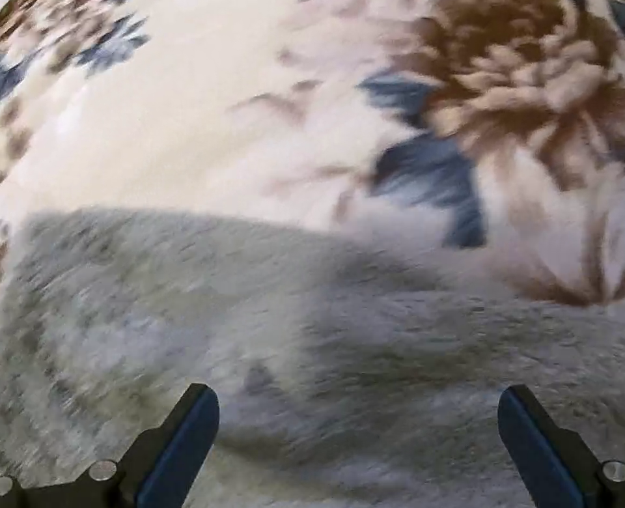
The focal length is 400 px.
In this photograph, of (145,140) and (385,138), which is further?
(145,140)

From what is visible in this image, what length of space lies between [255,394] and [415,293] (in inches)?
3.13

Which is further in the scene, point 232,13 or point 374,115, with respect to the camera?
point 232,13

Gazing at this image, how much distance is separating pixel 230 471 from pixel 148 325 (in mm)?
70

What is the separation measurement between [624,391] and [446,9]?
9.46 inches

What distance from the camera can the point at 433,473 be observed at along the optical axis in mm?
138

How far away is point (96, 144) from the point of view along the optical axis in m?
0.230

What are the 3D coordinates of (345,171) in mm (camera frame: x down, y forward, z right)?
(-41, 195, 16)

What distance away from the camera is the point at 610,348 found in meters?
0.149

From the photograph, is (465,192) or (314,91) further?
(314,91)

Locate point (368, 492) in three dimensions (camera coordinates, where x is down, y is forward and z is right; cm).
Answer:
(9.6, 14.0, 2.1)

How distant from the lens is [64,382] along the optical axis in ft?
0.494

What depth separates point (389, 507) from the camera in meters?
0.137

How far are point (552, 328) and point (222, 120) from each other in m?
0.203

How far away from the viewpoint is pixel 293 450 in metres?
0.145

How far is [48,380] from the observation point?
15.0 centimetres

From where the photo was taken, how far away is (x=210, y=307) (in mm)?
163
